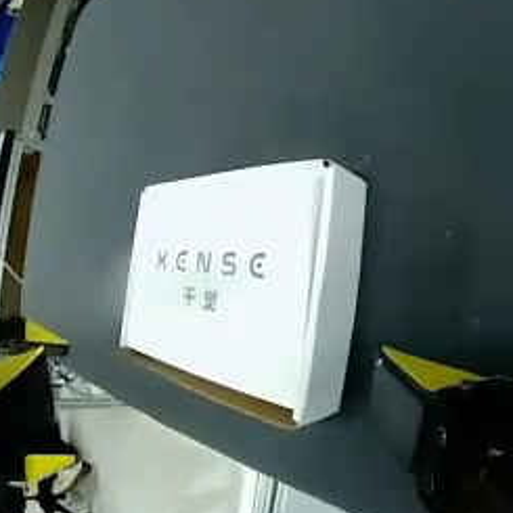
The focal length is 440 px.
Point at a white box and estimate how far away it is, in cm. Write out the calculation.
Position in the image: (246, 256)
Edges: (227, 402), (258, 167)
Span in the image = √((258 - 227)² + (402 - 167)²) = 237 px
True span ≈ 14.5 cm
Depth = focal length · true span / span in the image = 440 · 14.5 / 237 = 26.9 cm
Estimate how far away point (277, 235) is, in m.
0.244
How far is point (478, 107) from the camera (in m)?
0.203
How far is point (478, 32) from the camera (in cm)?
20.6
